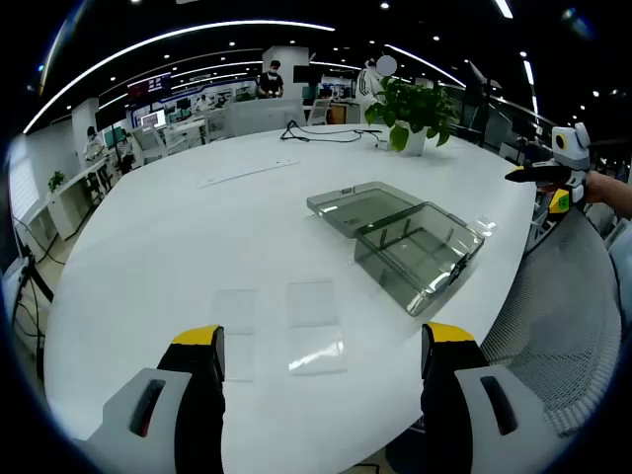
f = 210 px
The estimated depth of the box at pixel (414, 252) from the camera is 22.2 centimetres.
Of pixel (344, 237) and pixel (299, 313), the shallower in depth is pixel (299, 313).
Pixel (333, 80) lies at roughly 263.0 centimetres from the camera.
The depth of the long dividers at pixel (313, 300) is 18.0 centimetres.
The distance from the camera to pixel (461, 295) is 19.1 centimetres.
